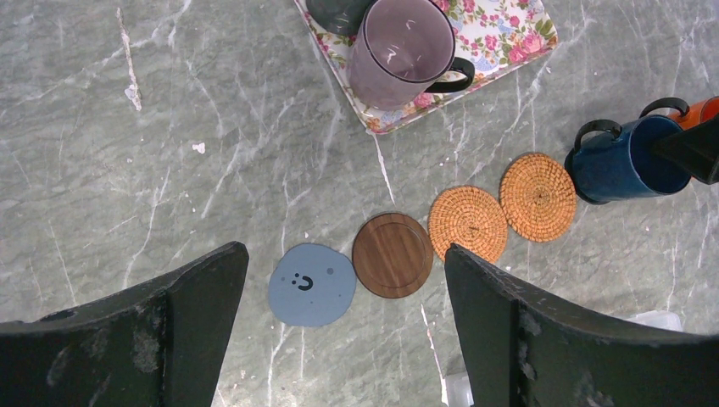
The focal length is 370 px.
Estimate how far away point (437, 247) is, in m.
0.405
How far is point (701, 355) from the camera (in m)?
0.041
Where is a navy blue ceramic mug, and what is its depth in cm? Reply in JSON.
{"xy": [612, 165], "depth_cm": 40.3}
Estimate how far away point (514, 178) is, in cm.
43.9
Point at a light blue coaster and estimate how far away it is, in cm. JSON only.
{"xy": [313, 280], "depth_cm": 37.1}
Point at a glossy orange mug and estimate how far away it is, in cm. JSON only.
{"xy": [697, 114], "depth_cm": 41.1}
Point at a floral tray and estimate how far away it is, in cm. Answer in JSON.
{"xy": [505, 33], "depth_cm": 46.1}
